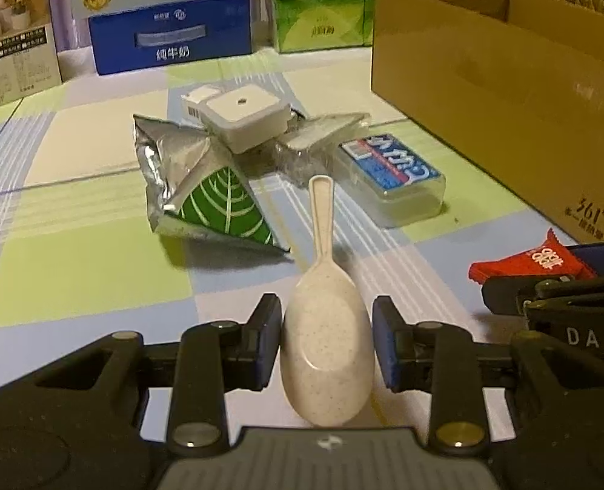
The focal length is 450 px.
> How much more depth does the spot at pixel (437,62) have than the spot at pixel (592,394)?
303 mm.
> Identify the one closer to the camera: the spot at pixel (11,99) or the spot at pixel (478,337).
The spot at pixel (478,337).
> The spot at pixel (432,455) is how far from the camera?
60 mm.
